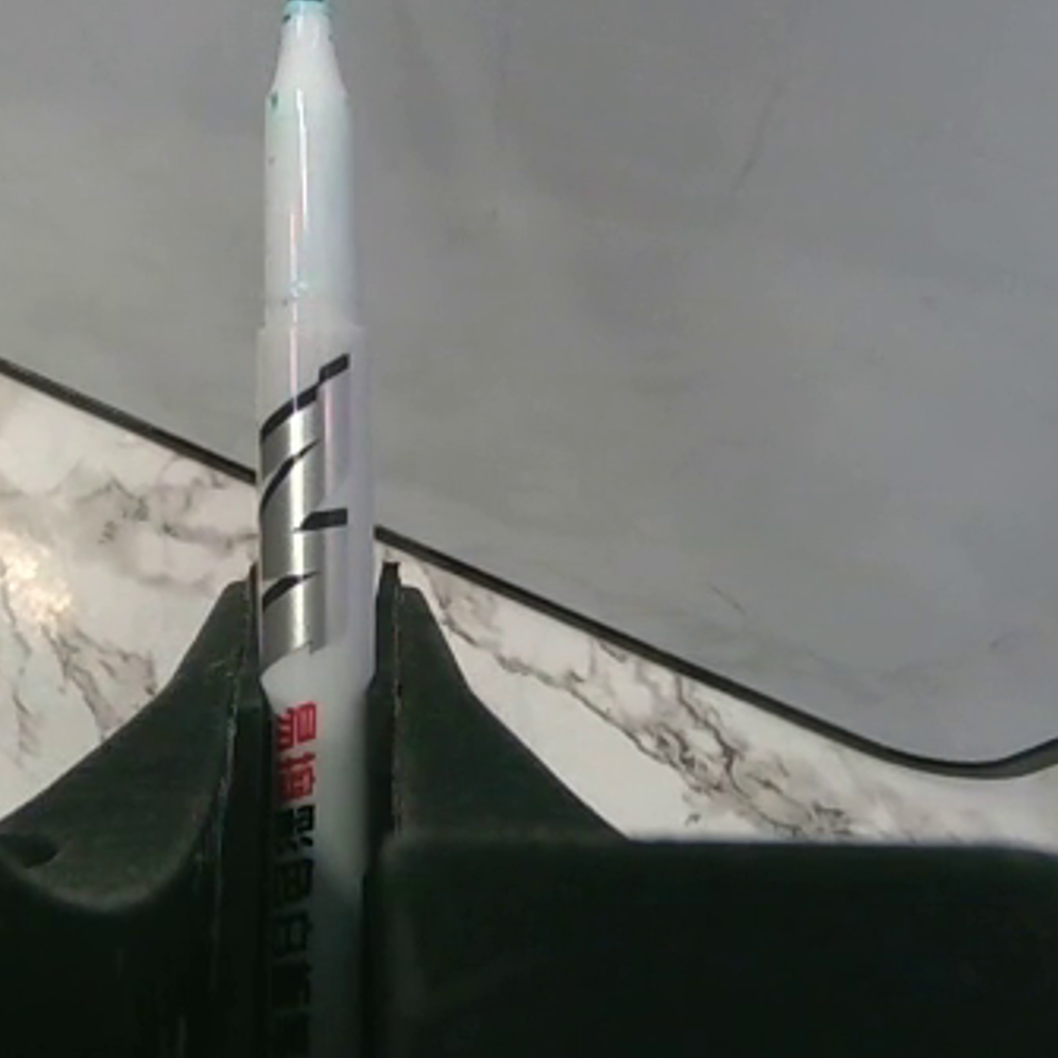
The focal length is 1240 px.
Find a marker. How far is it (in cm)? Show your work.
Location: (320, 566)
Edges: (260, 570), (374, 570)
Apparent size = 374 - 260 = 114 px
Actual size ≈ 1.0 cm
Distance from the camera = focal length × actual size / apparent size = 1240 × 1.0 / 114 = 10.9 cm
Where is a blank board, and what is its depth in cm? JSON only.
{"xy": [873, 77], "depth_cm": 28.5}
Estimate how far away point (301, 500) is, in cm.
11.3
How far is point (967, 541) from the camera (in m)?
0.278
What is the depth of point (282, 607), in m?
0.113
